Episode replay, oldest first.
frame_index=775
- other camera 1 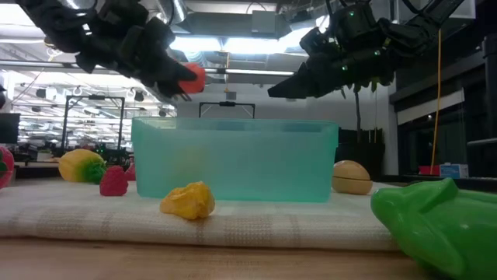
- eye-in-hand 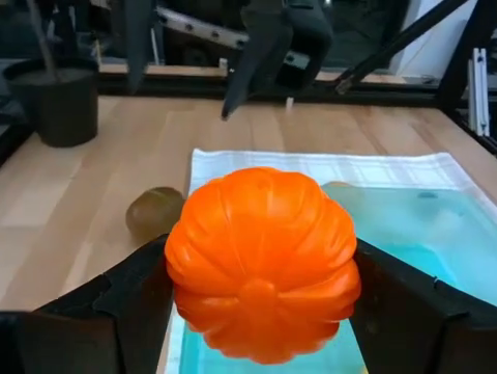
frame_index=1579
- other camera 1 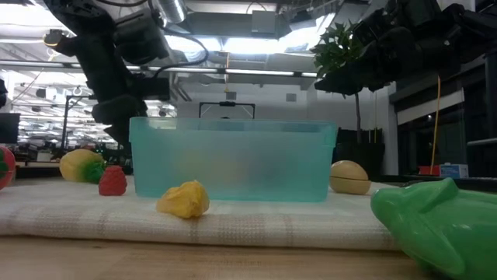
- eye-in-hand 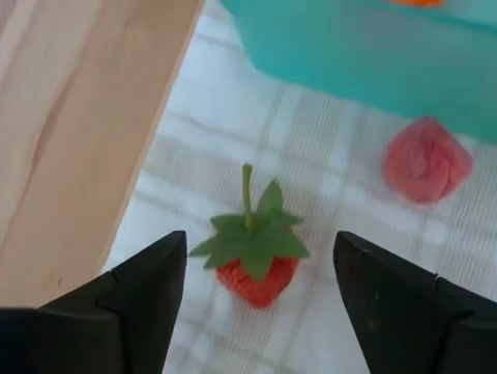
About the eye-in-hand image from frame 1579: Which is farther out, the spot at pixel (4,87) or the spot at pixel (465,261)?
The spot at pixel (4,87).
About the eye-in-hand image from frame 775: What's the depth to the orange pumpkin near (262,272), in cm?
8.0 centimetres.
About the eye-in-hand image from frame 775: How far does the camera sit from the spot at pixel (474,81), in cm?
60.5 centimetres.
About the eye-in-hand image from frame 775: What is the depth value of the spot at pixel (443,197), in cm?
33.2 centimetres.
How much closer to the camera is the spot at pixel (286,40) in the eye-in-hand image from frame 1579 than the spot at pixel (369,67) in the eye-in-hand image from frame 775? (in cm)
50.1 centimetres.
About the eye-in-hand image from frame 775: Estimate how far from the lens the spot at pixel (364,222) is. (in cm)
34.7 centimetres.
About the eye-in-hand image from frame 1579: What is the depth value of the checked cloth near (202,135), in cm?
14.8 centimetres.
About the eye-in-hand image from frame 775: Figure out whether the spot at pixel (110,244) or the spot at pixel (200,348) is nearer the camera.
The spot at pixel (200,348).
